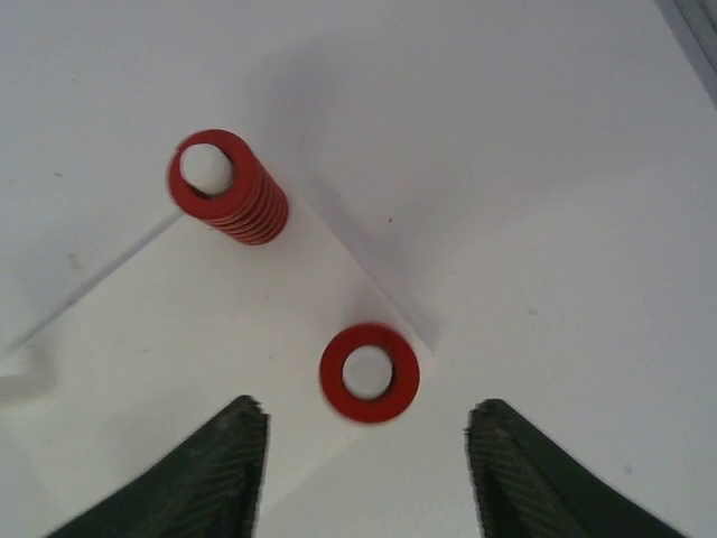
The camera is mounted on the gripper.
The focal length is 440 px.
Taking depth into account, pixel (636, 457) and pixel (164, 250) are 226 mm apart.
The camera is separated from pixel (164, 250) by 194 mm.
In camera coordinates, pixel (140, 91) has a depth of 220 mm.
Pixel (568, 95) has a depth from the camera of 210 mm.
